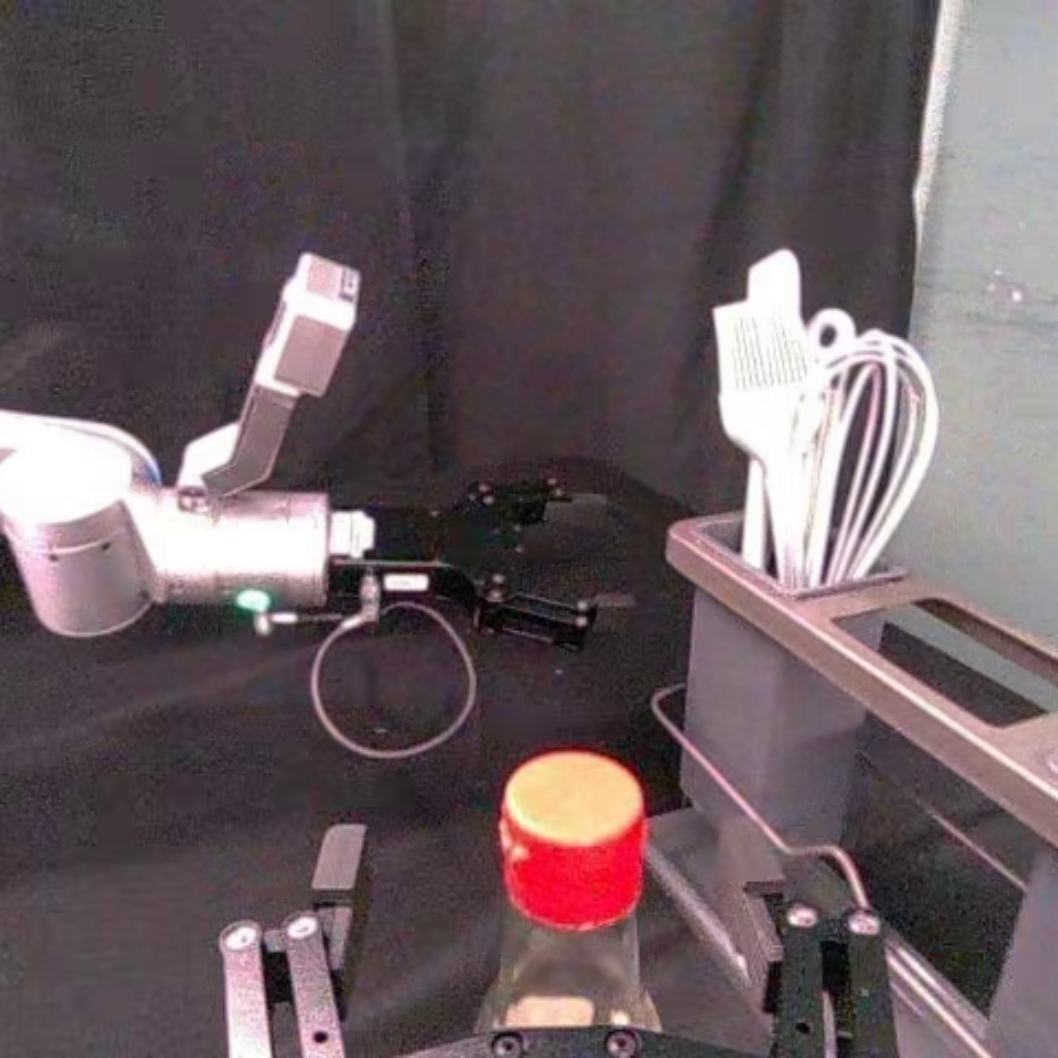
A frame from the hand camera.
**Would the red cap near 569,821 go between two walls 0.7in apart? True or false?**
False.

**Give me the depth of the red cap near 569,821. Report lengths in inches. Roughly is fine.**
~7in.

